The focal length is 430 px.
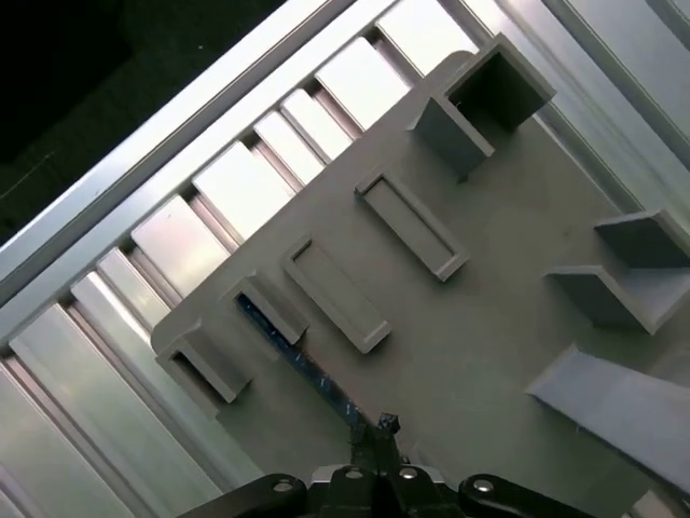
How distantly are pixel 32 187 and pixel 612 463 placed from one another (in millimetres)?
1232

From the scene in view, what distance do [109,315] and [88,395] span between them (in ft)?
0.132

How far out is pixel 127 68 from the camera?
3.350 ft

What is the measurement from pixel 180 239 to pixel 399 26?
150 mm

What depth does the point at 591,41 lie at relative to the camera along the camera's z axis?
0.211m

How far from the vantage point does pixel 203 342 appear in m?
0.190

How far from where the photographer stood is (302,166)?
0.682 ft

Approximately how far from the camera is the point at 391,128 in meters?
0.202

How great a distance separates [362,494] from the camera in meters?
0.102

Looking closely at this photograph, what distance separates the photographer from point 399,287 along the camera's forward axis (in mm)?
201

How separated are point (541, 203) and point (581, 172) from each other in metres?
0.025

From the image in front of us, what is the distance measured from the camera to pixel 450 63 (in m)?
0.204

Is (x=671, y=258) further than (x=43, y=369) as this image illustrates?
No

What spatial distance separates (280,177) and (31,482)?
0.628 feet

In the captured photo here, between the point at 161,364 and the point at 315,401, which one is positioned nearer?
the point at 161,364

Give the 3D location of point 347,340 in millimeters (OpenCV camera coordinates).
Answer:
(2, 35, 201)

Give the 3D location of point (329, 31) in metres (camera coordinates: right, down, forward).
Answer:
(-0.007, -0.114, 0.209)

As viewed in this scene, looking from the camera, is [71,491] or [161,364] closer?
[161,364]

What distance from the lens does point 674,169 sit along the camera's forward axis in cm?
21.1

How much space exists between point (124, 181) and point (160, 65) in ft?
3.229

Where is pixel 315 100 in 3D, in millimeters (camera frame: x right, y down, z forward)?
(-14, -81, 212)
